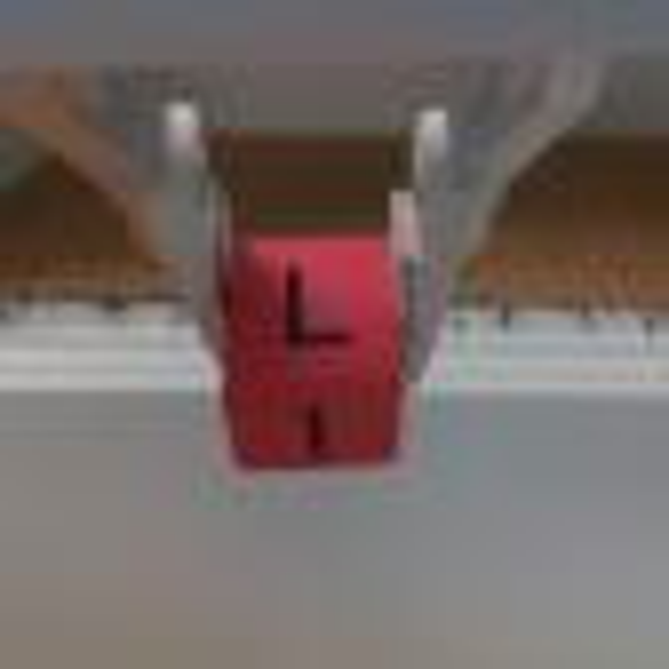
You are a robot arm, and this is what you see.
Operator: Is it point (211,370) or point (330,115) that's closer to the camera?
Robot: point (211,370)
Operator: How far are point (378,513) and point (91,322) from each other (centimetres)?
Robot: approximately 13.4 centimetres
Operator: Compute the depth of point (378,513) in camera coordinates. Use centimetres.
Robot: approximately 31.6 centimetres
Operator: Is the separation between point (211,577) and the camera under 44 centimetres?
Robot: yep
Operator: What's the camera's distance to point (91,322) (centimetres)?
Robot: approximately 32.9 centimetres
Operator: What distance is point (521,290) from the camera at (centimetres)?
Robot: approximately 33.1 centimetres
